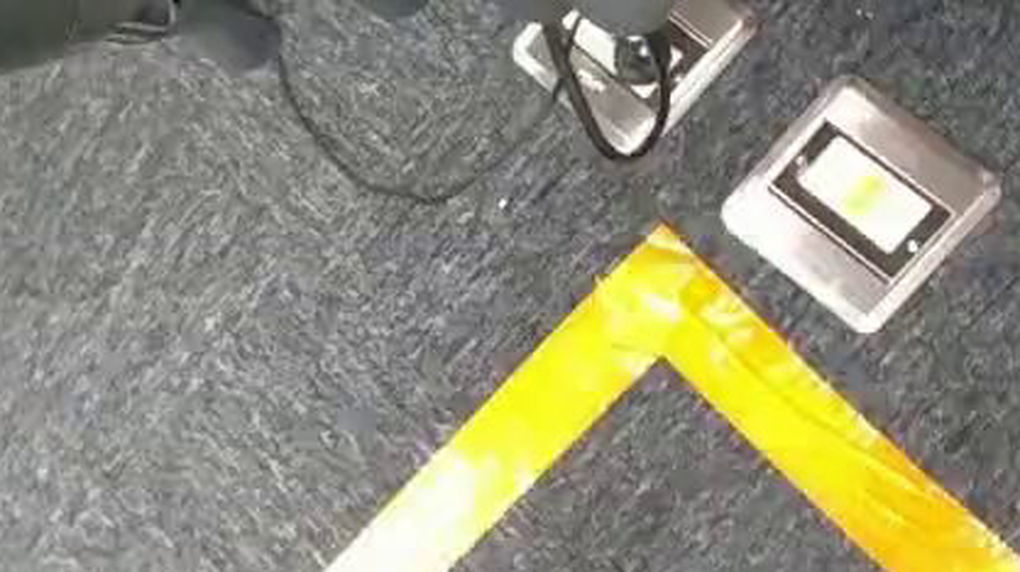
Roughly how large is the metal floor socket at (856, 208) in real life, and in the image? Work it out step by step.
Actual size ~ 11.6 cm
Opposite edges: (797, 284), (921, 126)
Size in pixels = sqrt((921 - 797)**2 + (284 - 126)**2) = 201 px
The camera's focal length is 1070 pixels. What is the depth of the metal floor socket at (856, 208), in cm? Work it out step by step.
Distance = focal length * actual size / size in pixels = 1070 * 11.6 / 201 = 61.8 cm
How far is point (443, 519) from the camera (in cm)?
70.7
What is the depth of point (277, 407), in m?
0.741
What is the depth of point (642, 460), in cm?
67.1
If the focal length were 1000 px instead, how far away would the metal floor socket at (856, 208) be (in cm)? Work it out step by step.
Distance = focal length * actual size / size in pixels = 1000 * 11.6 / 201 = 57.7 cm
